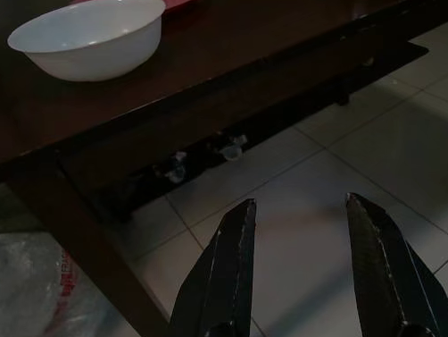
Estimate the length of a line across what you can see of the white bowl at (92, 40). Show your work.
Actual size ≈ 12.0 cm
Edge pixels: (27, 56), (161, 25)
Size in pixels = √((161 − 27)² + (56 − 25)²) = 138 px
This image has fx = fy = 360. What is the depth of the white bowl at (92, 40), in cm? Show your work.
Depth = focal length × actual size ÷ size in pixels = 360 × 12.0 ÷ 138 = 31.3 cm
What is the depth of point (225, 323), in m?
0.064
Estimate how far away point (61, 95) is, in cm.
34.1
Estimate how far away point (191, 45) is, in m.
0.396
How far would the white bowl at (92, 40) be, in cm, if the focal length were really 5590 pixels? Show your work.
Depth = focal length × actual size ÷ size in pixels = 5590 × 12.0 ÷ 138 = 486.1 cm
